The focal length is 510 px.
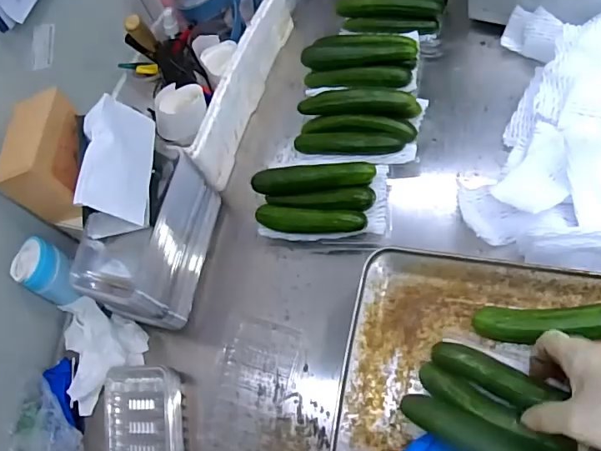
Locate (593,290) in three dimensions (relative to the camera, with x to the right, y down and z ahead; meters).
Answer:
(0.279, 0.063, 0.430)

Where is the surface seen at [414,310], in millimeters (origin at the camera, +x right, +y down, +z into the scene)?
(109, 83, 483)

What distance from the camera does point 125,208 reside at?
22.39 inches

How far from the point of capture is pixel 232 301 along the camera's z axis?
687mm

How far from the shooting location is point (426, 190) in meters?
0.651

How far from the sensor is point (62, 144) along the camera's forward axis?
0.611 metres

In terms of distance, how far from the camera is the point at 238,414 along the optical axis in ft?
1.992

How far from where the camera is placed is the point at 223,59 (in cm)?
75.1

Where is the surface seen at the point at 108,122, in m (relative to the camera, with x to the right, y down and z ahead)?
(-0.235, -0.117, 0.567)

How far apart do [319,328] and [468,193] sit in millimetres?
250

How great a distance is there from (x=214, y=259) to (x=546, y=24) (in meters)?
0.578

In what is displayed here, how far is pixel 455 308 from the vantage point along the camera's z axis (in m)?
0.473

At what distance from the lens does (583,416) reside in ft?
0.991

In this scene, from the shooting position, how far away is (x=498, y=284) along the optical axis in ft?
1.526
